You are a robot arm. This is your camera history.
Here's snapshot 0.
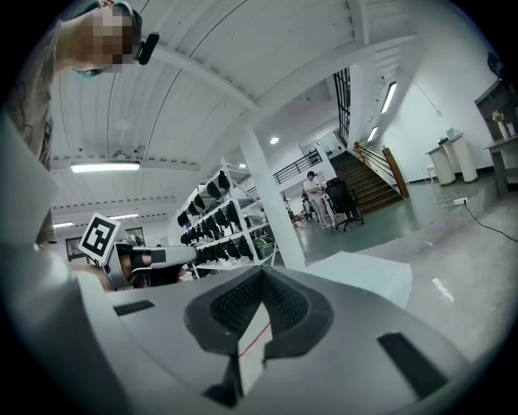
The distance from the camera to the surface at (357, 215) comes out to 2.53 meters.
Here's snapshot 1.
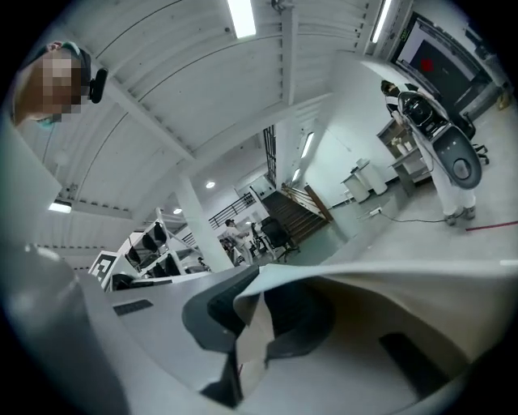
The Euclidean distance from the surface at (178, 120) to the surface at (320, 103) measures 3.19 meters.
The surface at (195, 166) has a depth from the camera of 1.94 meters.
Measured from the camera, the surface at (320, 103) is 2.38 meters away.
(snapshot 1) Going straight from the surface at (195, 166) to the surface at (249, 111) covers 1.36 meters.
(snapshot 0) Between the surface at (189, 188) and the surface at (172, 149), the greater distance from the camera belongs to the surface at (189, 188).
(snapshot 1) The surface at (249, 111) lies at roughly 1.83 meters from the camera.
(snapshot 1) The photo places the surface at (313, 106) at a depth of 2.41 meters.
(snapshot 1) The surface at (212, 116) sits 1.56 meters from the camera.
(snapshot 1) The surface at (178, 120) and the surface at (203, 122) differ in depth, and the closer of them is the surface at (178, 120).
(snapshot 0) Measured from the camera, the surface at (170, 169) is 2.23 meters away.
